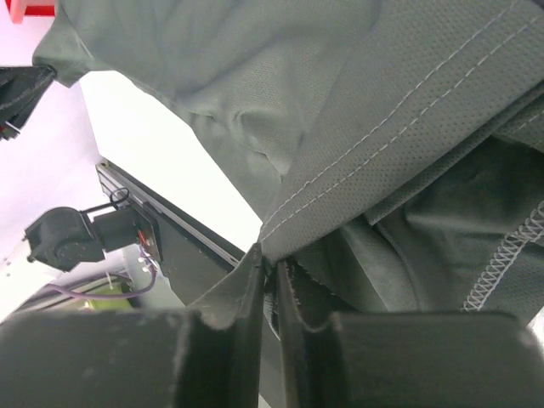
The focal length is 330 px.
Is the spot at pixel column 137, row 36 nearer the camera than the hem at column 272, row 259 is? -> no
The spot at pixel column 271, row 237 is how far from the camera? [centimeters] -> roughly 12.8 cm
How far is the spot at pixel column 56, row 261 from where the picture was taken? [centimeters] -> roughly 47.1 cm
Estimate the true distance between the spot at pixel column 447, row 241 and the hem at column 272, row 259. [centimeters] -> roughly 7.1 cm
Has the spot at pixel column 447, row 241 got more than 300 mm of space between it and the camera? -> no
